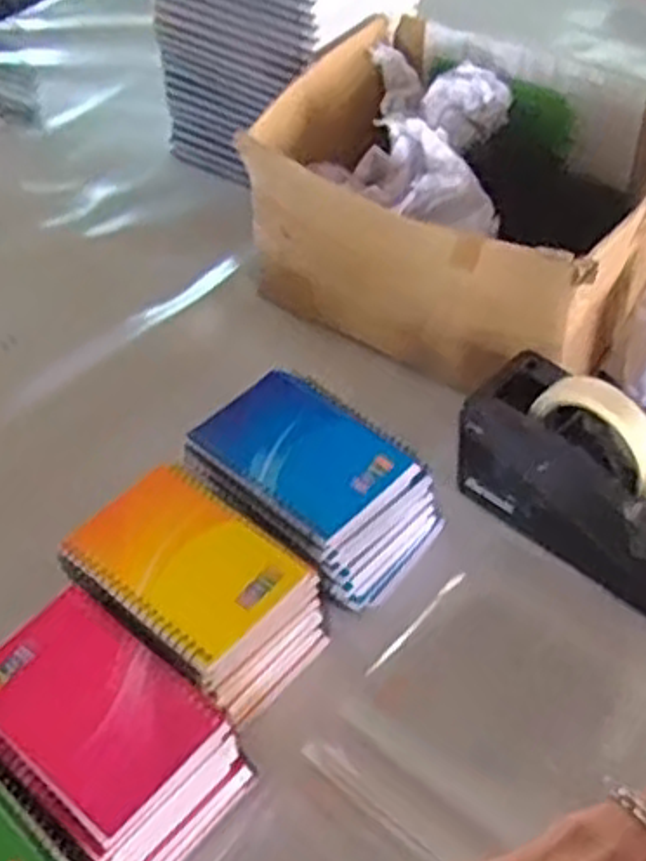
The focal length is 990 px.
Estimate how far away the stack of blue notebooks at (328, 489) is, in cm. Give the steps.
Opposite edges: (234, 398), (411, 562)
Actual size ≈ 16.4 cm
Size in the image = √((411 − 234)² + (562 − 398)²) = 241 px
Depth = focal length × actual size ÷ size in the image = 990 × 16.4 ÷ 241 = 67.4 cm
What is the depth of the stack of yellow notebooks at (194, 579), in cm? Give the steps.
Opposite edges: (110, 502), (300, 674)
Actual size ≈ 16.0 cm
Size in the image = √((300 − 110)² + (674 − 502)²) = 256 px
Depth = focal length × actual size ÷ size in the image = 990 × 16.0 ÷ 256 = 61.9 cm
